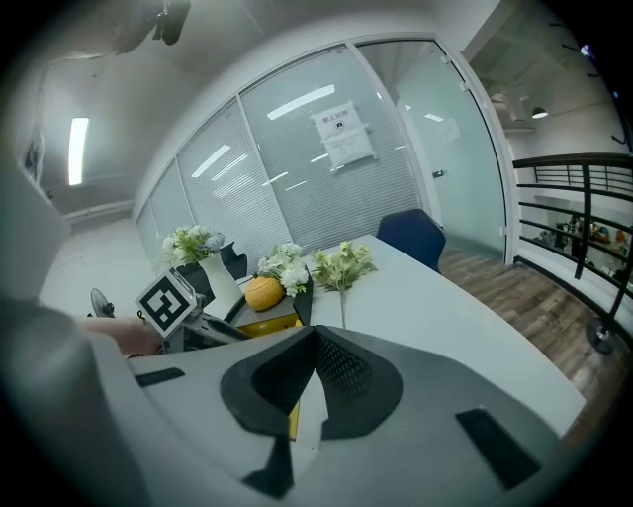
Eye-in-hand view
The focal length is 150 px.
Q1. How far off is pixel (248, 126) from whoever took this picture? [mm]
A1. About 1033 millimetres.

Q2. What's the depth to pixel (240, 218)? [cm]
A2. About 132 centimetres.

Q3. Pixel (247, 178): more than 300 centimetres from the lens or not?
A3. No.

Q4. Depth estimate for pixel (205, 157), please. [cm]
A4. About 121 centimetres.

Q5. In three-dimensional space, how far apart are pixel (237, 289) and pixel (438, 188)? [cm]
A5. About 207 centimetres.

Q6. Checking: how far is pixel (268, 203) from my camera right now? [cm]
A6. About 122 centimetres.

